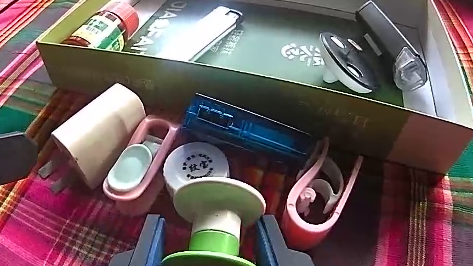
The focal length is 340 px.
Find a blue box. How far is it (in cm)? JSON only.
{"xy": [244, 129], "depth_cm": 13.5}
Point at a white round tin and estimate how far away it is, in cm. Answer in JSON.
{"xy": [197, 165], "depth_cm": 13.5}
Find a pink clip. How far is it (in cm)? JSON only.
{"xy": [318, 201], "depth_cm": 13.1}
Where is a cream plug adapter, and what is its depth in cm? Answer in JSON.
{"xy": [98, 141], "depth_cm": 13.7}
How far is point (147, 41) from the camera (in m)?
0.226
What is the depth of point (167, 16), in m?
0.248
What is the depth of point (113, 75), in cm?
17.5
